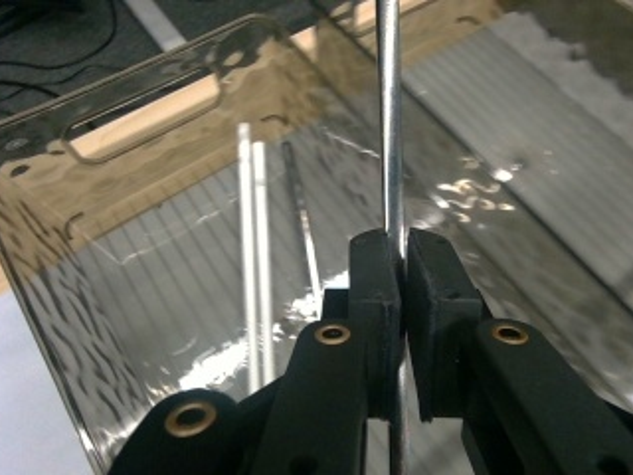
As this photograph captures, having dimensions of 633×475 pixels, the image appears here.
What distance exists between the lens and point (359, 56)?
219 mm

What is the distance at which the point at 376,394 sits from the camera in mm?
80

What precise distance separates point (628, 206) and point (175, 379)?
0.928 ft

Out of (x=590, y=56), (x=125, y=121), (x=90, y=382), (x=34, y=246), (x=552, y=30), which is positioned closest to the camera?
(x=90, y=382)

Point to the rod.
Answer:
(390, 119)

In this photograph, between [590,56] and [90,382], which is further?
[590,56]

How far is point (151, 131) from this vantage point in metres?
0.247

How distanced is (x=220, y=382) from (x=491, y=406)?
180 mm

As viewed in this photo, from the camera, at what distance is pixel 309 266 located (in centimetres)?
24.4

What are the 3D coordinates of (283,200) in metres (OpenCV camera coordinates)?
(-0.019, -0.022, 0.263)

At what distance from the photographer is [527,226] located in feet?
0.576

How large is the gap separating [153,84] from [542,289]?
0.711 feet

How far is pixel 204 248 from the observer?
9.91 inches

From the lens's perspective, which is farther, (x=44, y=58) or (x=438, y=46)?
(x=44, y=58)

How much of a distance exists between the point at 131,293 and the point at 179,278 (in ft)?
0.085

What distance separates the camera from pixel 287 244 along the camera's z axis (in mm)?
250

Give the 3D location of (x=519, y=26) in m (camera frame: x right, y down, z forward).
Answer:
(0.155, -0.162, 0.314)

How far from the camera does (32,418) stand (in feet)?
0.722
